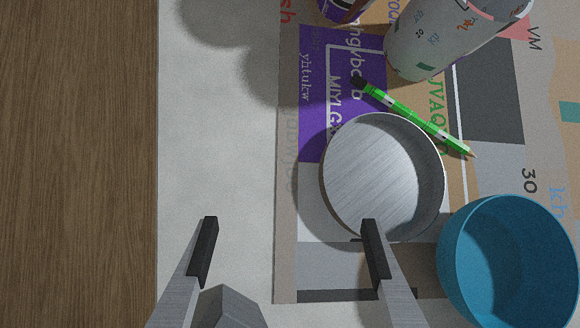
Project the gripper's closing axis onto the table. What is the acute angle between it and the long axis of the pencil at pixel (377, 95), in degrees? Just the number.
29
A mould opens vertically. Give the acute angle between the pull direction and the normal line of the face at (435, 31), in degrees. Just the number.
89
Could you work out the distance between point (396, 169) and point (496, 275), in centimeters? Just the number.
12.5
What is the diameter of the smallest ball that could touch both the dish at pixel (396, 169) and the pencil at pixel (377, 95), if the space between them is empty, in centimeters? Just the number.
0.9
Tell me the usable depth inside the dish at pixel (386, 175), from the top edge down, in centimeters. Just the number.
1.4
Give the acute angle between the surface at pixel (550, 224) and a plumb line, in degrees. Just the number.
3
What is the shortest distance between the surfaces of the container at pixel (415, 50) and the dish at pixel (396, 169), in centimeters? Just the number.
4.7
